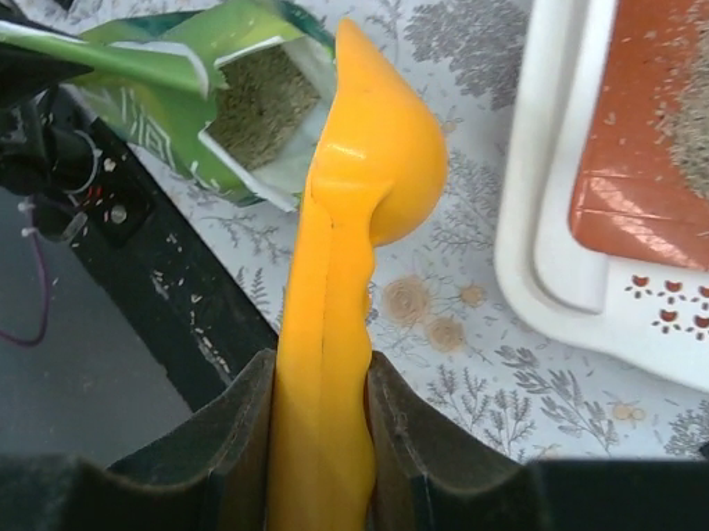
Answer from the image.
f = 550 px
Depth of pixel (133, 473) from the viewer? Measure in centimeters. Approximately 6.7 centimeters.
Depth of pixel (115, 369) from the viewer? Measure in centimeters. Approximately 56.1 centimeters.
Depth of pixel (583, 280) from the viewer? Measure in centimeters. Approximately 29.6 centimeters.
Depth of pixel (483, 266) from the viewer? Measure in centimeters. Approximately 43.6 centimeters.
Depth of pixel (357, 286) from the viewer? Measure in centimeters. Approximately 14.3 centimeters.
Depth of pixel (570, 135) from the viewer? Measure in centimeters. Approximately 27.6 centimeters.
